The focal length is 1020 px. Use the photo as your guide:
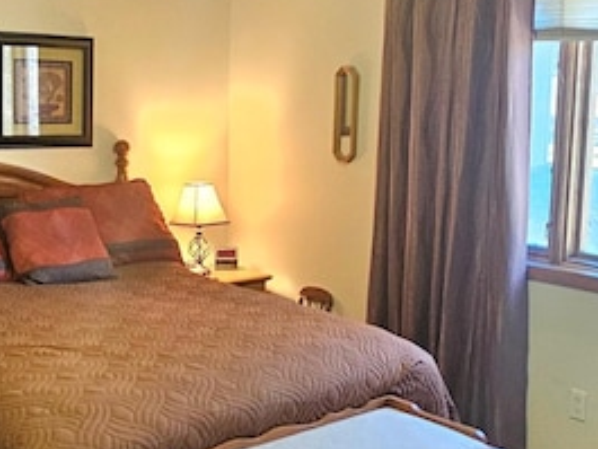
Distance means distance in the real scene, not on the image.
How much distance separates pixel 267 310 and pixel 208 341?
438mm

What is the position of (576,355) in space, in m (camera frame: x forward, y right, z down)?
(3.69, 1.00, 0.47)

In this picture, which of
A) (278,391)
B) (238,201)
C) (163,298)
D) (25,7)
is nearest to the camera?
(278,391)

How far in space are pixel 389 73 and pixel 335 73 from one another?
1.53ft

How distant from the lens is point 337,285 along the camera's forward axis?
457cm

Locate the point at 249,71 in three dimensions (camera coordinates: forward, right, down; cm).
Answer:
(489, -24, -73)

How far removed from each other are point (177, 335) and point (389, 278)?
4.04 feet

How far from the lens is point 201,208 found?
4635 millimetres

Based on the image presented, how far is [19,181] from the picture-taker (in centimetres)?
428

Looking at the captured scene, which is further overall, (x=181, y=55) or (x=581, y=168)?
(x=181, y=55)

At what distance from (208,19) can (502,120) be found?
69.8 inches

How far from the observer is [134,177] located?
4694mm

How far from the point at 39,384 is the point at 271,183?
2356mm

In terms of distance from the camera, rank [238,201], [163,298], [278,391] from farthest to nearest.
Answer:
[238,201]
[163,298]
[278,391]

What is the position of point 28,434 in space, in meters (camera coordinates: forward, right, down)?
(2.37, -0.62, 0.48)

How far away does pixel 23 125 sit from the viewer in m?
4.30

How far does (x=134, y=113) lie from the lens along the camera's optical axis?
15.3 feet

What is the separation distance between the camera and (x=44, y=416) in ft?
7.98

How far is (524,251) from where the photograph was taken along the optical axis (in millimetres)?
3741

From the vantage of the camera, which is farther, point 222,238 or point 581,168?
point 222,238

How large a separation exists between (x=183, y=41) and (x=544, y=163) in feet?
6.10

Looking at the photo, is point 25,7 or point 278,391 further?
point 25,7

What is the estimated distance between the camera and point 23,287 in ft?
12.1
